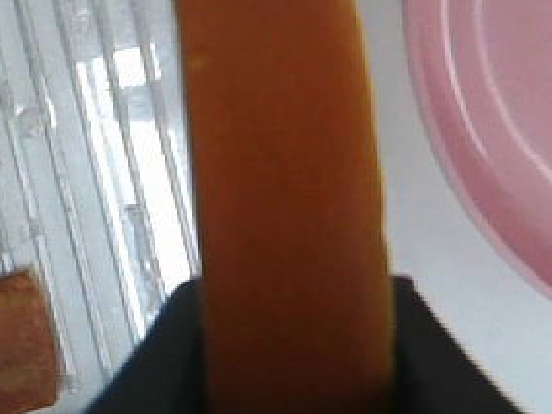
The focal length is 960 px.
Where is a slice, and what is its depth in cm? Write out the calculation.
Position in the image: (276, 86)
Endpoints: (203, 258), (381, 241)
Size in pixels = √((381 − 203)² + (258 − 241)²) = 179 px
Physical size ≈ 1.7 cm
Depth = focal length × physical size ÷ size in pixels = 960 × 1.7 ÷ 179 = 9.1 cm
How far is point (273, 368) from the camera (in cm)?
8.6
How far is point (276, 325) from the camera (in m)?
0.09
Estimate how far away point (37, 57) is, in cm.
28.6
